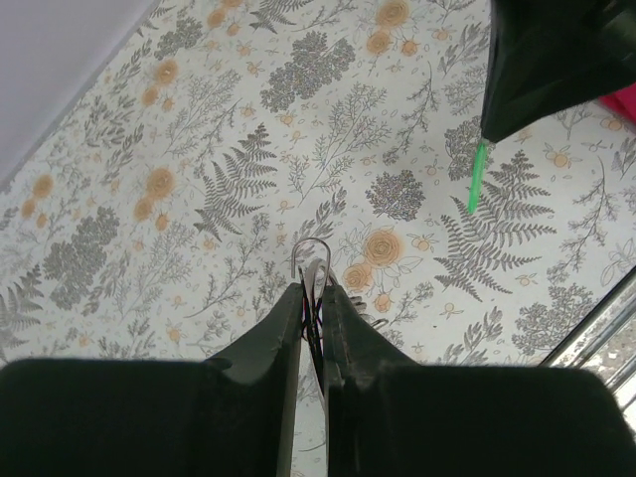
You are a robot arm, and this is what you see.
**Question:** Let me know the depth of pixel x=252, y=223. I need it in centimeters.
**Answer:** Approx. 46.3 centimeters

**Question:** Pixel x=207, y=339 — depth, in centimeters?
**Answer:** Approx. 45.0 centimeters

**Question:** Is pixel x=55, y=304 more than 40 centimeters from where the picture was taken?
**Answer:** Yes

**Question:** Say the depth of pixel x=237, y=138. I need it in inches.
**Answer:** Approx. 19.5 inches

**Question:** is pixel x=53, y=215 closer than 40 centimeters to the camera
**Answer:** No

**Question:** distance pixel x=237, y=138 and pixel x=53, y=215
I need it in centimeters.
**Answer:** Approx. 31.2 centimeters

